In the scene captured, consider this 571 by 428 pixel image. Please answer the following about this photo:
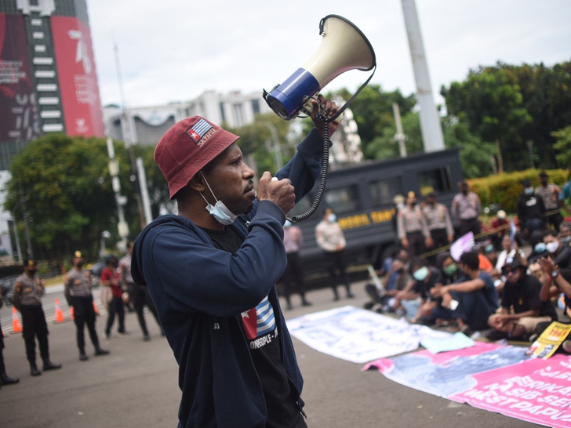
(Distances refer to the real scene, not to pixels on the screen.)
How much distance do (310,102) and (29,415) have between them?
20.2ft

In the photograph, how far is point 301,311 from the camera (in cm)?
1174

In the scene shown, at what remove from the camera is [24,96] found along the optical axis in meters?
8.36

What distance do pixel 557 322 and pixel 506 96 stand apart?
136 inches

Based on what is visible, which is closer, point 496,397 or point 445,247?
point 496,397

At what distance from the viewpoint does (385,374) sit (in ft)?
20.8

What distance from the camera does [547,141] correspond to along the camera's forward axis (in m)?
6.62

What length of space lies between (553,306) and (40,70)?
8.08 m

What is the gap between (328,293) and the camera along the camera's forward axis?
14078 millimetres

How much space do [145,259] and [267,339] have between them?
51 centimetres

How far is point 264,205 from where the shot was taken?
1.98m

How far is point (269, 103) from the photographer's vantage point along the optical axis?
7.64 ft

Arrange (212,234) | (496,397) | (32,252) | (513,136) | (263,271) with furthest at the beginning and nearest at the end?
(32,252) → (513,136) → (496,397) → (212,234) → (263,271)

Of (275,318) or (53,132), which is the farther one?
(53,132)

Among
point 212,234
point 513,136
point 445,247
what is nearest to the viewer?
point 212,234

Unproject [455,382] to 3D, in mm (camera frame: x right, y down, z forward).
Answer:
(1627, 1619, 5509)

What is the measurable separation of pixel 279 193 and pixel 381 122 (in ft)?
150

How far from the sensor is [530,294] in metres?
6.70

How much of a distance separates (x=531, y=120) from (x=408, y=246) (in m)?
5.75

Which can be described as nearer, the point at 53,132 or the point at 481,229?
the point at 481,229

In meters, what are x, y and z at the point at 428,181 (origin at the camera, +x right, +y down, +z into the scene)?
(3.78, -0.86, 15.21)

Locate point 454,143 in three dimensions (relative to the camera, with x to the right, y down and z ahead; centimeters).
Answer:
(867, -364, 2949)

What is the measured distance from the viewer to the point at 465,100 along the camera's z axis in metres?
11.5
